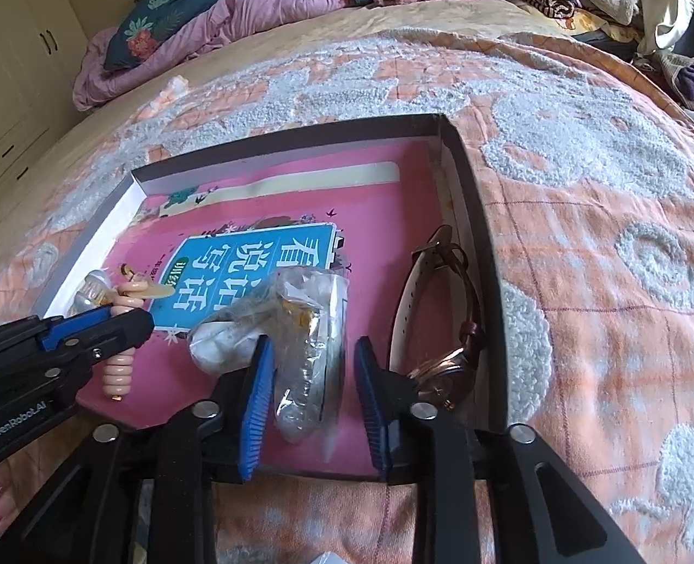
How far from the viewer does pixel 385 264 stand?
0.186 meters

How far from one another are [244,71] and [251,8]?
2.511 feet

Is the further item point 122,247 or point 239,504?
point 122,247

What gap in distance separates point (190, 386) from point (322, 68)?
49.9 cm

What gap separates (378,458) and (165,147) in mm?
444

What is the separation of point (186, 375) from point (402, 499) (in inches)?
4.99

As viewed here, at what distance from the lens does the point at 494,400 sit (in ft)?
0.335

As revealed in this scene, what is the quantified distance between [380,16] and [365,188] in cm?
90.5

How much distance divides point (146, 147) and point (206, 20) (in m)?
1.075

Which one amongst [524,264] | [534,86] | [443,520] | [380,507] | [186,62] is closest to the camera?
[443,520]

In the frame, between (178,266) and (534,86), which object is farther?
(534,86)

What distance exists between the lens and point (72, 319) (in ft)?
0.439

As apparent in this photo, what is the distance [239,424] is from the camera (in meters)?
0.074

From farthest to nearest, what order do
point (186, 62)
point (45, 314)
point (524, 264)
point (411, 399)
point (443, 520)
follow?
point (186, 62) → point (45, 314) → point (524, 264) → point (411, 399) → point (443, 520)

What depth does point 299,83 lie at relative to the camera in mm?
425

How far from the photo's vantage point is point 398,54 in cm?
44.8

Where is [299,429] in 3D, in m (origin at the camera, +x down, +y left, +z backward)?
(0.057, 0.017, -0.120)

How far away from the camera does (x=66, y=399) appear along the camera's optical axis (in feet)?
0.283

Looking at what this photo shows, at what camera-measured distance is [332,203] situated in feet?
0.749

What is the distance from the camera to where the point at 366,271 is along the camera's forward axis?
0.185 metres

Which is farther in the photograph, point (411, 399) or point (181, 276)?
point (181, 276)

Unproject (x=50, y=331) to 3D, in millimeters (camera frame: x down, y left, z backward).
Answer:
(30, 156, -125)

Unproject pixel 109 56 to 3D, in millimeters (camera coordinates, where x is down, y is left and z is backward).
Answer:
(-969, 998, -916)
